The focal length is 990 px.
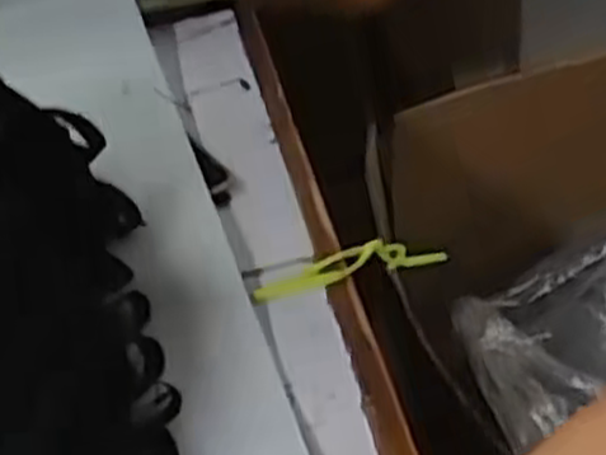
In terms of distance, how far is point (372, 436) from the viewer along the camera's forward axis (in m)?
0.565

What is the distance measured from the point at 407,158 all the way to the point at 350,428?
52.1 centimetres

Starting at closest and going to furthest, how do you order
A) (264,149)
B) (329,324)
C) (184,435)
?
(184,435), (329,324), (264,149)

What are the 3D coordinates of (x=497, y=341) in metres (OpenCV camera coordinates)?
(0.184, 0.107, 0.922)

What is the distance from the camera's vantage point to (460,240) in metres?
1.168

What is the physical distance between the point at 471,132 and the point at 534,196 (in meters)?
0.160

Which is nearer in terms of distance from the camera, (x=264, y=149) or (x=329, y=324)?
(x=329, y=324)

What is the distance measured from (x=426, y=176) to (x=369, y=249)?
0.427 metres

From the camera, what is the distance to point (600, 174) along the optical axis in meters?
1.211

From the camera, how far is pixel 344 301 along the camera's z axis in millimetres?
650

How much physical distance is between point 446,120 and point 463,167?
0.070 m

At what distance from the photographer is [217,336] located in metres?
0.609

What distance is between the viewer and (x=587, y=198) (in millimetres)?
1222

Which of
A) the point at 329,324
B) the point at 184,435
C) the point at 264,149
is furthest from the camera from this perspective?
the point at 264,149

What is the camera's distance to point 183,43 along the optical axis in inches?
32.58

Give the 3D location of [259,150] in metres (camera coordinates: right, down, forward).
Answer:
(-0.032, -0.058, 0.755)

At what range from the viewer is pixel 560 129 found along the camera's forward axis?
1137mm

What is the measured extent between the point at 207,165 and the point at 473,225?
1.697 ft

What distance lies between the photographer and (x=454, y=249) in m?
1.179

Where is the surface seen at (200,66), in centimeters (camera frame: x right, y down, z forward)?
(-8.2, -12.9, 80.8)

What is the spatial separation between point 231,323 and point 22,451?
0.568ft

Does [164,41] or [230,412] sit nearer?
[230,412]

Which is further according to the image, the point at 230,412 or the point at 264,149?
the point at 264,149
